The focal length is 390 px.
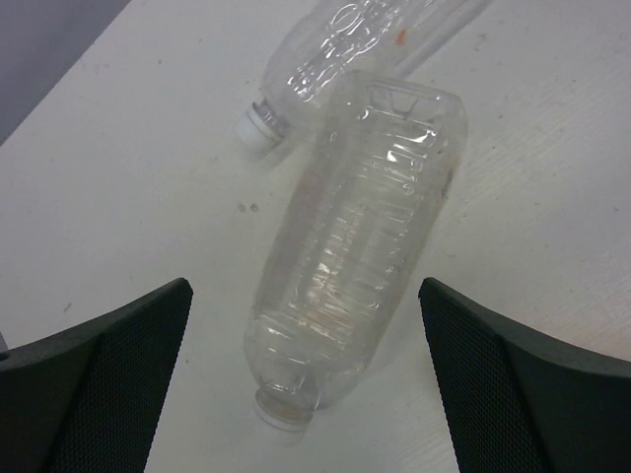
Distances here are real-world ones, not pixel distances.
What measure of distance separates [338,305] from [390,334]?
0.139 feet

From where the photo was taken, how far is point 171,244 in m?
0.332

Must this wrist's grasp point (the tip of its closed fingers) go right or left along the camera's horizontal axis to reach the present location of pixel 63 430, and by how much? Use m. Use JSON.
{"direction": "left", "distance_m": 0.047}

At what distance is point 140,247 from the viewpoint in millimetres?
341

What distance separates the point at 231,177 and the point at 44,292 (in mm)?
232

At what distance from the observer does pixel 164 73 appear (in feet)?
1.110

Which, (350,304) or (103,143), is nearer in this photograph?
(350,304)

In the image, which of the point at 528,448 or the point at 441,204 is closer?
the point at 528,448

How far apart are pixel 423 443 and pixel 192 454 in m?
0.191

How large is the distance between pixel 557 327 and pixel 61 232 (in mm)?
428

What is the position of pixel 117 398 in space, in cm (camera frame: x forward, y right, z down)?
(10.0, -5.4, 4.2)

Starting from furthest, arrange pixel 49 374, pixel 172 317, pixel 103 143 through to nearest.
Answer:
pixel 103 143
pixel 172 317
pixel 49 374

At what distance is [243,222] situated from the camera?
1.021 ft

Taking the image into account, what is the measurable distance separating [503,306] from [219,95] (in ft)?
0.895

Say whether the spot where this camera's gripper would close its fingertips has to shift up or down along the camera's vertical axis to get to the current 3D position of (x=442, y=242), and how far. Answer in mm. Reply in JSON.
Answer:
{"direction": "up", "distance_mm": 22}

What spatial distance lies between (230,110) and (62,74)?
20.3cm

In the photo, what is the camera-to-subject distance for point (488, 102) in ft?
0.847

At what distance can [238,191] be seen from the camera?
0.313 metres

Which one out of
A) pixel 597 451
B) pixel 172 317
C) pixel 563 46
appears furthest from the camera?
pixel 563 46

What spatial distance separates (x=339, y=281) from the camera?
285mm

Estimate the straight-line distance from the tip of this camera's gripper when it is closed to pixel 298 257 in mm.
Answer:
148

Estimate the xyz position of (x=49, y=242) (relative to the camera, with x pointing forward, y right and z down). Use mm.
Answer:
(375, -268, 3)

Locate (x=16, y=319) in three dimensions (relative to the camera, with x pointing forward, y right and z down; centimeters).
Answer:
(38.6, -31.1, 8.2)

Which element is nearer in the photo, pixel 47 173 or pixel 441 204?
pixel 441 204

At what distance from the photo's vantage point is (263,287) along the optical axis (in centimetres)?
30.3

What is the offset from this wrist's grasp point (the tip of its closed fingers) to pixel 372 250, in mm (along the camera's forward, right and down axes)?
(131, 45, -16)

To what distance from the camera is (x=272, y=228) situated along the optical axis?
30.3 centimetres
